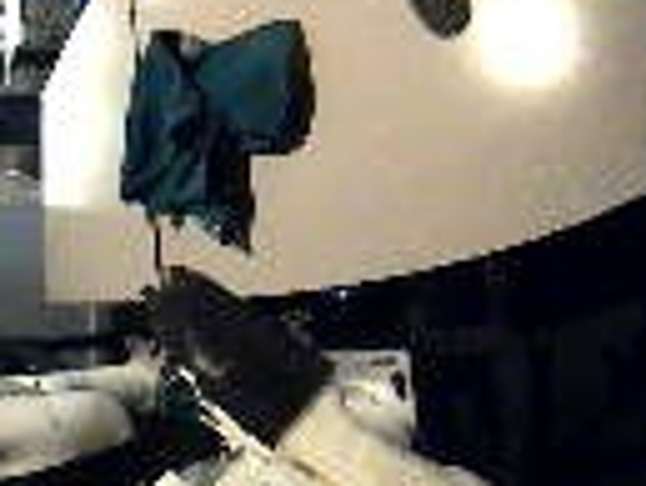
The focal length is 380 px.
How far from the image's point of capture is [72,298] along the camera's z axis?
35.55 inches

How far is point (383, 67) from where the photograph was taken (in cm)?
32.1

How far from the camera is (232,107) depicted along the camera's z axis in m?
0.399

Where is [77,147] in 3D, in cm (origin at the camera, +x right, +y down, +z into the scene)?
(-65.1, -23.3, 85.5)

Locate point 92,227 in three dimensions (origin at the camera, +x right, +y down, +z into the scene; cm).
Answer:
(-52.5, -1.0, 78.7)

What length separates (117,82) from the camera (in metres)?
0.669

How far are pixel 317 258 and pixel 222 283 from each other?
0.503ft

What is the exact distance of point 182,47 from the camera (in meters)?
0.450

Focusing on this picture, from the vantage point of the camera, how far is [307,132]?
0.382 metres

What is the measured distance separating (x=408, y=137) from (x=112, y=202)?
62.0 cm

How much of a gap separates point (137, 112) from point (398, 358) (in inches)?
17.57

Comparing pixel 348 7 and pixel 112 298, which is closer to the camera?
pixel 348 7

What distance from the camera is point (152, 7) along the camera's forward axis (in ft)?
1.831

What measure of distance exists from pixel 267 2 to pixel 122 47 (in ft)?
1.516

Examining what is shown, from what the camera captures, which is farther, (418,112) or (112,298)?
(112,298)

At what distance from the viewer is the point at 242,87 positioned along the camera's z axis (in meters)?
0.383

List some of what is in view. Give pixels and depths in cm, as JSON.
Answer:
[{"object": "teal cloth", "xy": [212, 117], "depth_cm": 41.1}]

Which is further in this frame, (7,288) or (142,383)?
(7,288)
